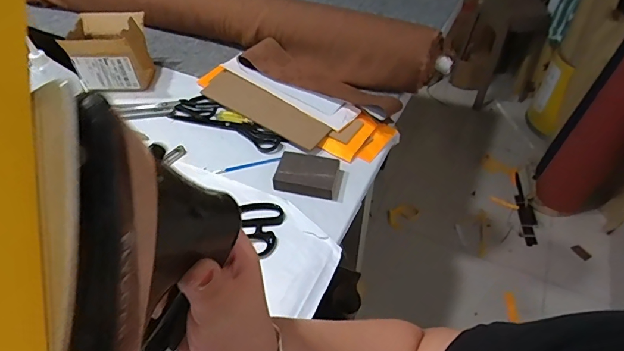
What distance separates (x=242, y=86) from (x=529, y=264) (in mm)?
1124

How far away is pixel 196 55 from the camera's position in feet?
3.040

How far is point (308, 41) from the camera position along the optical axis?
2.710 ft

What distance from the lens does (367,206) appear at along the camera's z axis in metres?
0.885

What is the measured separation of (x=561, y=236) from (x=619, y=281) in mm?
227

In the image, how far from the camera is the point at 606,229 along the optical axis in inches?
56.21

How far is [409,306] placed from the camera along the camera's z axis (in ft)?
4.471

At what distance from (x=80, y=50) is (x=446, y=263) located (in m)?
1.239

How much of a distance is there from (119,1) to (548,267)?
1520 mm

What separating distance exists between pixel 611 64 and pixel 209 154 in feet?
3.683

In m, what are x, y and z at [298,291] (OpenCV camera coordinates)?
(-0.018, 0.154, 0.531)

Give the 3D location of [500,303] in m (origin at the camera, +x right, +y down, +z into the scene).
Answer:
(0.621, 0.421, 1.321)

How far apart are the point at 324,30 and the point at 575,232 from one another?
1.259 meters

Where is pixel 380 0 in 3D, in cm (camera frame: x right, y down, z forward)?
(19.4, -49.6, 114.0)

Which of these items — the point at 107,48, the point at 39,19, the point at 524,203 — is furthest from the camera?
the point at 524,203

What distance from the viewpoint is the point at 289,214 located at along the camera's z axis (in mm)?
610

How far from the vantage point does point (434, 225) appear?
58.09 inches

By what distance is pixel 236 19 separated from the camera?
2.856ft

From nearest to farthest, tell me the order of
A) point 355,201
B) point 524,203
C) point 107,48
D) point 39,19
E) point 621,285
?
point 355,201 → point 107,48 → point 39,19 → point 621,285 → point 524,203

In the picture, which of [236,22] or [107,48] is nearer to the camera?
[107,48]

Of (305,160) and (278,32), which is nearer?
(305,160)

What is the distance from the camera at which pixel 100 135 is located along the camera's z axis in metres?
0.124

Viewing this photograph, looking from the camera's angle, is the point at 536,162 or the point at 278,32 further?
the point at 536,162
